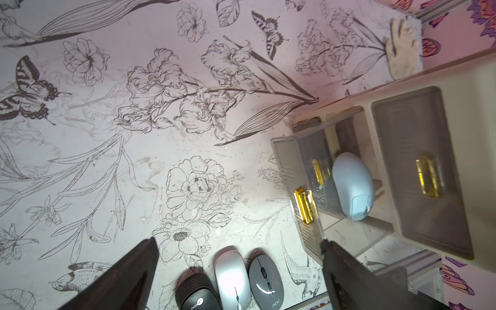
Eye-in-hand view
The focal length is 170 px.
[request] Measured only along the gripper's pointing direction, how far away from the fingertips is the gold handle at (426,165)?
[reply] 4.4 in.
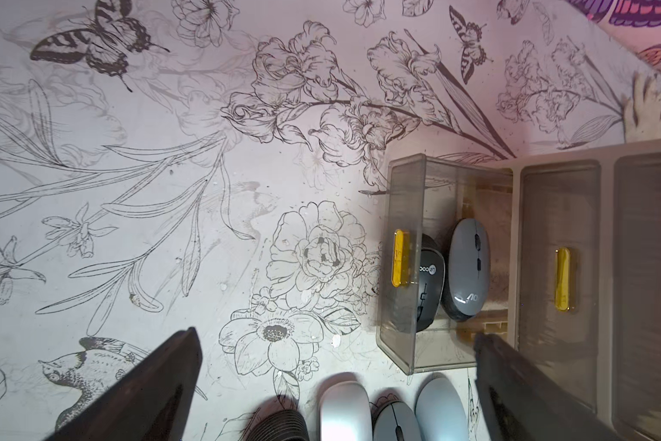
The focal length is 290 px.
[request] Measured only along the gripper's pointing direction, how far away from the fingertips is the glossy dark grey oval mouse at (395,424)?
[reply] 4.1 in.
